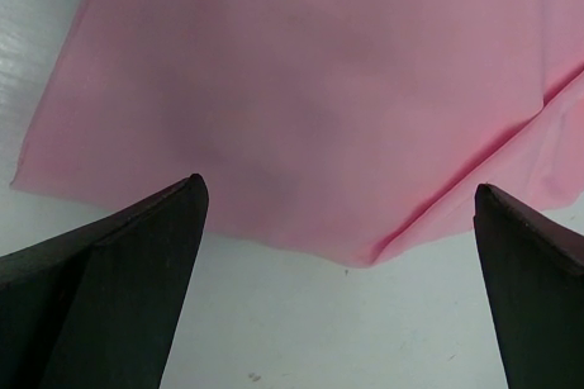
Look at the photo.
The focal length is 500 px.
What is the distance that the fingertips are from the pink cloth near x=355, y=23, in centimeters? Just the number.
11.5

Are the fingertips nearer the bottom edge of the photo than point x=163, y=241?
no

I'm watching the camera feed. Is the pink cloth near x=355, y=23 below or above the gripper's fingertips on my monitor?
above

